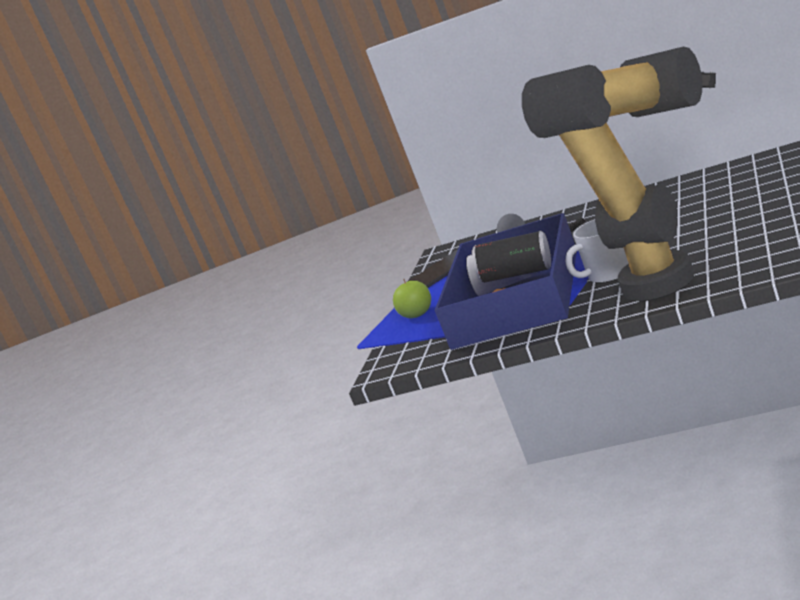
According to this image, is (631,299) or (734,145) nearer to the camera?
(631,299)

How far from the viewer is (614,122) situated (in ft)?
8.22

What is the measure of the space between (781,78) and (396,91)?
2.587ft

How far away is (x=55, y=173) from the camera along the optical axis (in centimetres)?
558.8

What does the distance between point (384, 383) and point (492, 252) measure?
28.9cm

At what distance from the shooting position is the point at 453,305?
6.347 feet

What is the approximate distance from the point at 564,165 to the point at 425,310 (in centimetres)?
60.1

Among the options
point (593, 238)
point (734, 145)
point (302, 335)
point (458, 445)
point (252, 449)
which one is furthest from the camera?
point (302, 335)

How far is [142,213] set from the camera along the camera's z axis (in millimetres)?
5671

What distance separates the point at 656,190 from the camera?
1818 millimetres

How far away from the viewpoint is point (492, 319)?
76.06 inches

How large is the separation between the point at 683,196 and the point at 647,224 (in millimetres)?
462

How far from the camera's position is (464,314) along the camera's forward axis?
76.27 inches

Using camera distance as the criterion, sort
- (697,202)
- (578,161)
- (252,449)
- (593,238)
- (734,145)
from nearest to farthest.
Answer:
1. (578,161)
2. (593,238)
3. (697,202)
4. (734,145)
5. (252,449)

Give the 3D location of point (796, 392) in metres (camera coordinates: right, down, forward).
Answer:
(0.878, 0.205, 2.666)

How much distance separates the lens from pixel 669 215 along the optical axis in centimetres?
184.4

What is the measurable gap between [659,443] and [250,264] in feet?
10.33

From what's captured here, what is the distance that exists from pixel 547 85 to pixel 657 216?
27.5cm

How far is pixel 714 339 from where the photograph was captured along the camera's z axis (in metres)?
2.66

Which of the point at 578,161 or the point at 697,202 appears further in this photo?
the point at 697,202

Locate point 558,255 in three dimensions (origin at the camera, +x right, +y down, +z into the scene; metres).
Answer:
(0.261, -0.073, 1.983)

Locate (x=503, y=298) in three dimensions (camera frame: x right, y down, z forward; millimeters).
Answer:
(165, -2, 1914)
